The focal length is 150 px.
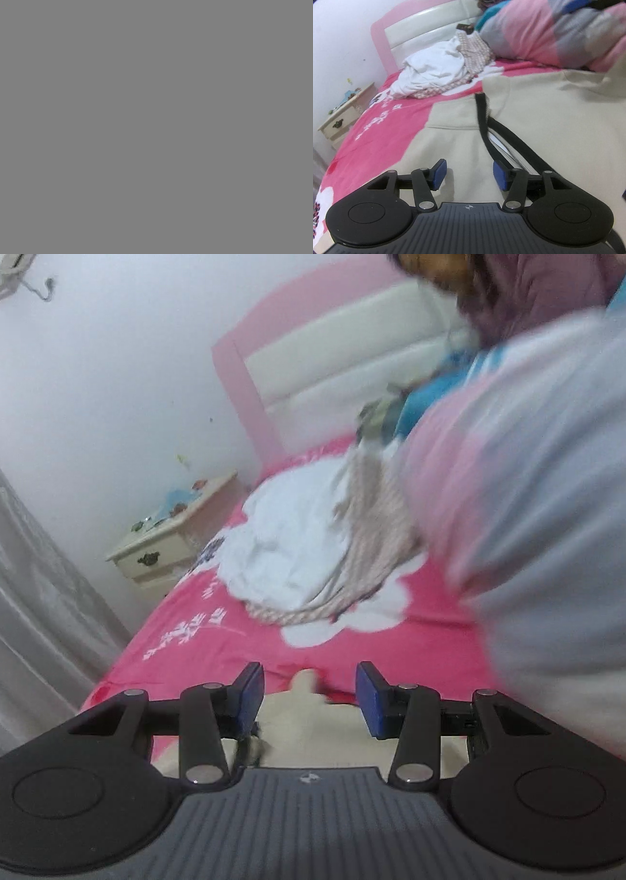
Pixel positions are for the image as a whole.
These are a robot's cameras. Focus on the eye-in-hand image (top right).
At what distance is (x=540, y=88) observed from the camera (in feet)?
0.79

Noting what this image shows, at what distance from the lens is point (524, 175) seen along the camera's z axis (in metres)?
0.09

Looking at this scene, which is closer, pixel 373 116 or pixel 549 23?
pixel 549 23

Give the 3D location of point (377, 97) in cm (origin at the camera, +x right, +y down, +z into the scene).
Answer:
(-48.1, -16.5, 64.2)

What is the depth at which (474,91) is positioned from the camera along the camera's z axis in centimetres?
32.7

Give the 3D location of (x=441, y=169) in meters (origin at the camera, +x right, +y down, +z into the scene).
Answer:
(-0.026, 0.036, 0.125)

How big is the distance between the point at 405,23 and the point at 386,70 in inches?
16.35

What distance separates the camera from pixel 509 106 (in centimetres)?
23.4

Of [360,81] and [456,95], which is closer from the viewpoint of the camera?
[456,95]

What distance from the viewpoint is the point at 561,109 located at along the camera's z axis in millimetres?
190

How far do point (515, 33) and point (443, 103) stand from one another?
28.2 cm

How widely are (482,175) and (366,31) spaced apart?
4.632 feet

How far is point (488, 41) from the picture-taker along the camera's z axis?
0.44m

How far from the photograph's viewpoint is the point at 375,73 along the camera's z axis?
3.408ft

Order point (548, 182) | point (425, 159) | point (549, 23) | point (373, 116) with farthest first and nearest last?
point (373, 116)
point (549, 23)
point (425, 159)
point (548, 182)

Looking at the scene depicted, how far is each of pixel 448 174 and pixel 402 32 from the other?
3.868ft

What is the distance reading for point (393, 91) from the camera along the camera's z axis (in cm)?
47.8

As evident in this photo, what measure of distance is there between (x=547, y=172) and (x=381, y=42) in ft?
4.33

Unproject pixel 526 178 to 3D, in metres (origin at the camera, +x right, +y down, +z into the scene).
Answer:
(0.037, 0.032, 0.088)

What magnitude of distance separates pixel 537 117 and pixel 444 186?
0.509 feet

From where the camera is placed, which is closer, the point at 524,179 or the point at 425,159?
the point at 524,179

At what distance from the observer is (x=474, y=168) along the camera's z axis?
16.7 centimetres

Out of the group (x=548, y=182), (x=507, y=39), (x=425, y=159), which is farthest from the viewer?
(x=507, y=39)
